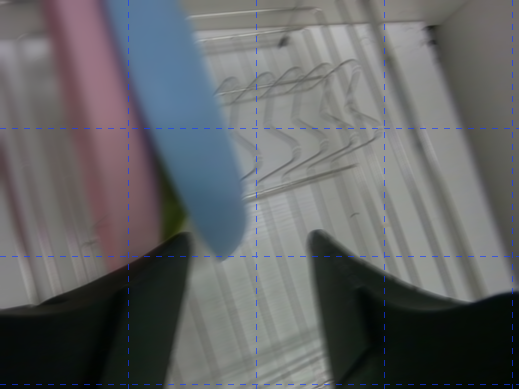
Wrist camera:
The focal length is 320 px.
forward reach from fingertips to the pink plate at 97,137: 11 millimeters
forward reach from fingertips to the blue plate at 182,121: 23 millimeters
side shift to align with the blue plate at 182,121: 25 millimeters left
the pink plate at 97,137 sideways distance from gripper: 55 millimeters left
